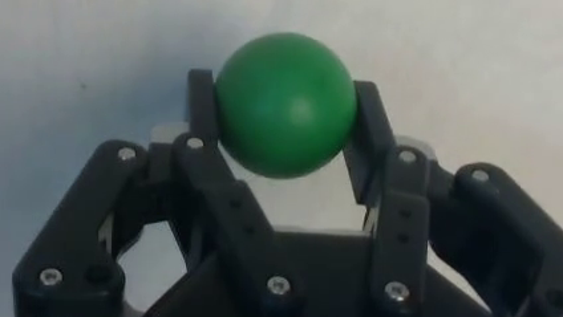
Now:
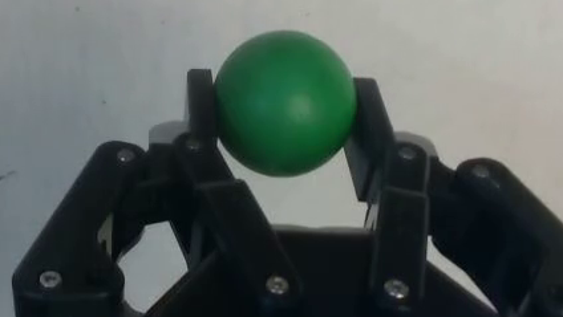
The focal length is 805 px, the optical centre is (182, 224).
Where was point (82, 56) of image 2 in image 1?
[54, 22]
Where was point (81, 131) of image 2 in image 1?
[54, 126]
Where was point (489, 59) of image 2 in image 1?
out of view
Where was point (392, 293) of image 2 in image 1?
moved
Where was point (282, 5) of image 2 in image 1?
out of view
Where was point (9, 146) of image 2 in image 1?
out of view
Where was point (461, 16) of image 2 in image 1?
out of view
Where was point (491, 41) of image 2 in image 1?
out of view
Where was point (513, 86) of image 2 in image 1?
out of view
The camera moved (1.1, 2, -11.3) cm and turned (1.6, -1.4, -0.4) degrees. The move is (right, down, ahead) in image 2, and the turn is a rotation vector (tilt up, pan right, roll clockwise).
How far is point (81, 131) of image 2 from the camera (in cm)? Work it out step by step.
In image 1: (54, 126)
Lens distortion: small
Without the rotation = (54, 126) rotated by (-1.6, 1.4, 0.4) degrees = (75, 148)
Disparity in y = 148 − 131 = 17 px
Pixels from centre = 148 − 224 = -76 px
Depth = (focal length × move down − pixels from centre × move ahead) ÷ disparity = (805 × 2 − (-76) × (-11.3)) ÷ 17 = (1610 − 858.8) ÷ 17 = 751.2 ÷ 17 = 44.2 cm
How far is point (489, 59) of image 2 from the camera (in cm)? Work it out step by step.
In image 1: out of view, so can't triangulate
Estimated depth ≈ 42.1 cm
